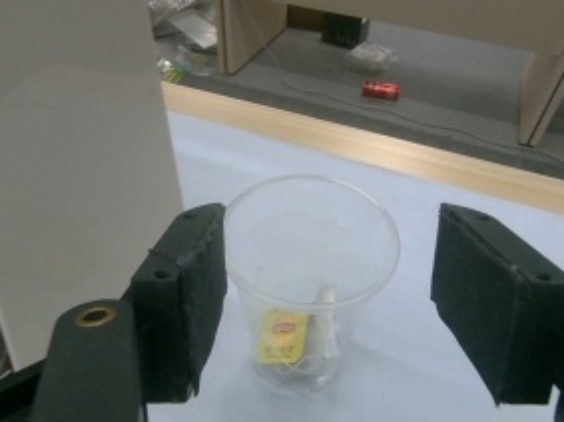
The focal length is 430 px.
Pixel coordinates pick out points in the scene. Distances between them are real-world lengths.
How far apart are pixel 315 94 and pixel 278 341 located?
1.566m

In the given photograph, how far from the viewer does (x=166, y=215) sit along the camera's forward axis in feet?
0.727

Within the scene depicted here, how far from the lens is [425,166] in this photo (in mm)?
378

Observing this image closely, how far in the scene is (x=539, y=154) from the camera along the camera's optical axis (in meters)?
1.441

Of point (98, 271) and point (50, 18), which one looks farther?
point (98, 271)

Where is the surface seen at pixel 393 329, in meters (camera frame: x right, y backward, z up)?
(0.063, -0.243, -0.067)

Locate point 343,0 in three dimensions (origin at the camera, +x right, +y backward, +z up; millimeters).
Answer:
(203, -1395, 687)

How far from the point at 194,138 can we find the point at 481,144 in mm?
1355

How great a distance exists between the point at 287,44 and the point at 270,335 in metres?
1.948

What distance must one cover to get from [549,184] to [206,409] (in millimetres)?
332

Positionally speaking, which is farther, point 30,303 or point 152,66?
point 152,66

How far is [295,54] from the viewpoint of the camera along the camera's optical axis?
1.892m

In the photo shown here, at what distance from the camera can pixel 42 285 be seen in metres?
0.152

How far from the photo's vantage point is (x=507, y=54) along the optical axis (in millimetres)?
1973

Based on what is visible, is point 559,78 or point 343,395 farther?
point 559,78

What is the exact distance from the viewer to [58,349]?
0.194 ft

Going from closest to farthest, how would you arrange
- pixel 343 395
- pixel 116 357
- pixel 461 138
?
1. pixel 116 357
2. pixel 343 395
3. pixel 461 138

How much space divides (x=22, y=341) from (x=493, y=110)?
178.0cm

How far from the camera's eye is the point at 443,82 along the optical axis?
1.762 meters

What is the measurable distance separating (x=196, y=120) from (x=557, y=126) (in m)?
1.626

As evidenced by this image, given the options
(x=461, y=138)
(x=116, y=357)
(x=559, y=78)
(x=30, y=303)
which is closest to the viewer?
(x=116, y=357)

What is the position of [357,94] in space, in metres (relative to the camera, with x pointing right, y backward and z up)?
(0.295, -1.670, 0.453)

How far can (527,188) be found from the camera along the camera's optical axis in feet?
1.190
